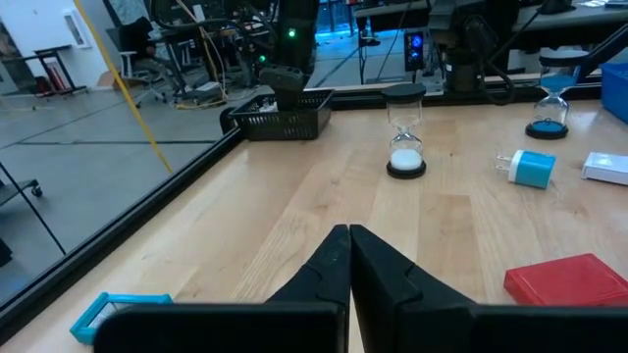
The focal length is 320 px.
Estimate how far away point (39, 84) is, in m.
5.256
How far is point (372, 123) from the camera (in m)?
0.531
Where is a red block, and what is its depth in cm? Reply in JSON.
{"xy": [574, 280], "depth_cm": 20.1}
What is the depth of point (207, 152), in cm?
48.3
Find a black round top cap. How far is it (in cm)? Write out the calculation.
Position in the image: (408, 92)
Opposite edges: (383, 93), (425, 93)
Size in the image = 425 - 383 = 42 px
Real size ≈ 4.3 cm
Distance = focal length × real size / size in the image = 320 × 4.3 / 42 = 32.8 cm
